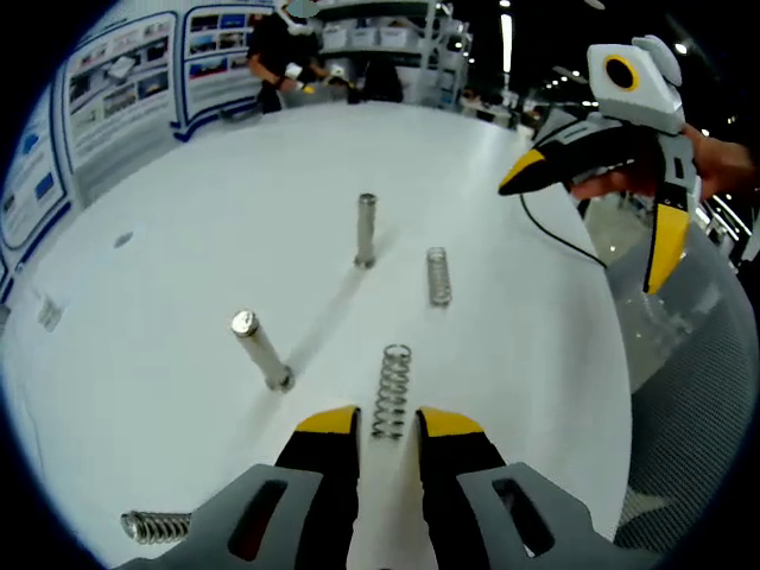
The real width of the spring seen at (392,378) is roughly 1.6 cm.
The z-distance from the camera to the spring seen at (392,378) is 13.7 cm.
